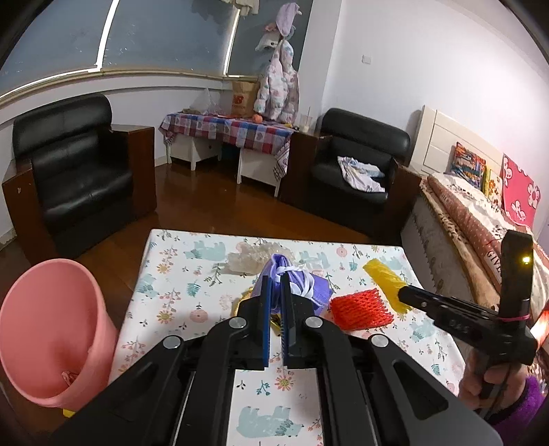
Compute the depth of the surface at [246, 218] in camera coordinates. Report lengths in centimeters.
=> about 135.7cm
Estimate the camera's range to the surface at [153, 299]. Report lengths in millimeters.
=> about 237mm
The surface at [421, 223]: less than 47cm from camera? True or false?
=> false
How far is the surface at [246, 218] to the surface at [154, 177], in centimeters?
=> about 63.8cm
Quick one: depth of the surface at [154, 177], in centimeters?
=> about 108.7cm
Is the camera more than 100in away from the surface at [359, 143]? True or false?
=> false
